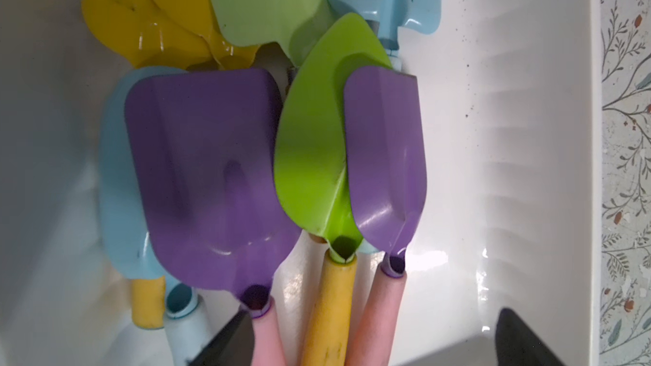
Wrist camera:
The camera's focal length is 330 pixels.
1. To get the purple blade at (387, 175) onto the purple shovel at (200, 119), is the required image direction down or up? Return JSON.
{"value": "up"}
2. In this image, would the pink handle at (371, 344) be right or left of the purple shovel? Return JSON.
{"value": "right"}
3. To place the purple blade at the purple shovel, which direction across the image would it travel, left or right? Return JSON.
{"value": "left"}
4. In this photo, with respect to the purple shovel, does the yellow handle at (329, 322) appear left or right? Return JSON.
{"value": "right"}
